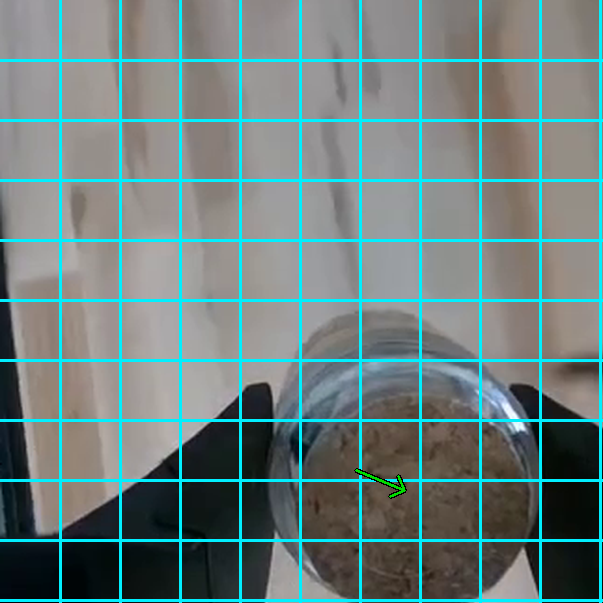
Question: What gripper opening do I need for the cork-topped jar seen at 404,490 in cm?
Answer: about 4.1 cm

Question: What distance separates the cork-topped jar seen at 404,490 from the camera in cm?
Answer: about 8.1 cm

